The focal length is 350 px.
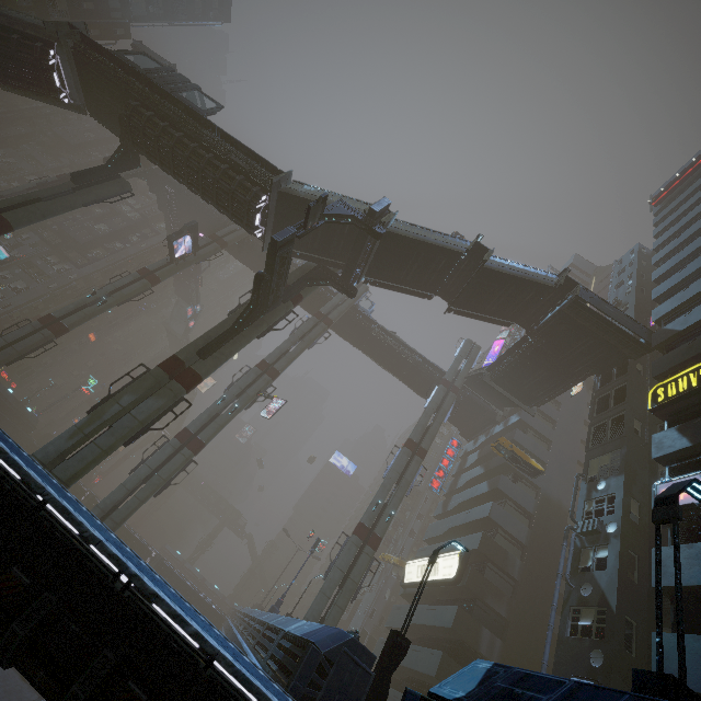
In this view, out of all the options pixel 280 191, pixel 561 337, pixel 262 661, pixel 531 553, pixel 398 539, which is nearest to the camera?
pixel 262 661

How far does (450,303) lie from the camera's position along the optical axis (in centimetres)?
2630

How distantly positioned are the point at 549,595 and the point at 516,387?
1665cm

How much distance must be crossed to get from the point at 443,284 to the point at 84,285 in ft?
188

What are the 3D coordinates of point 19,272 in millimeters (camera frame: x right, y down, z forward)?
(-48861, -11549, 51688)

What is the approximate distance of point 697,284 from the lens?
871 inches

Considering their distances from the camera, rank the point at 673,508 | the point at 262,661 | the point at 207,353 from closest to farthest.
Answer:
the point at 673,508
the point at 262,661
the point at 207,353

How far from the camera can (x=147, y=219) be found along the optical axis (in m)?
63.4

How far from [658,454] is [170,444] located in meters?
30.0

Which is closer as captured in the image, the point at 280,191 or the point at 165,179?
the point at 280,191

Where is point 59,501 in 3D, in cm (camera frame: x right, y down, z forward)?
(-472, 244, 568)

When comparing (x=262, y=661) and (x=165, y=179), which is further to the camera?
(x=165, y=179)

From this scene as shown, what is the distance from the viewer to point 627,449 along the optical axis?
20.5 meters

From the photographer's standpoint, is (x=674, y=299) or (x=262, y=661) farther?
(x=674, y=299)

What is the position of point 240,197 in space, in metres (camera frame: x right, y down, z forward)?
(-6.90, -9.58, 21.98)

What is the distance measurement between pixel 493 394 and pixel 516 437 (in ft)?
15.9

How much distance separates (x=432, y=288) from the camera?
2689 centimetres

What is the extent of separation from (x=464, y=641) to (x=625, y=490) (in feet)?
52.0

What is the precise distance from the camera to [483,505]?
32062mm

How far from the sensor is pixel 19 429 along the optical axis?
49625mm

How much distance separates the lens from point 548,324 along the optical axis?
26.8m

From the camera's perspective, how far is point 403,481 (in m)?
30.6

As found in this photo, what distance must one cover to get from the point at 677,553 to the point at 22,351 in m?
37.9
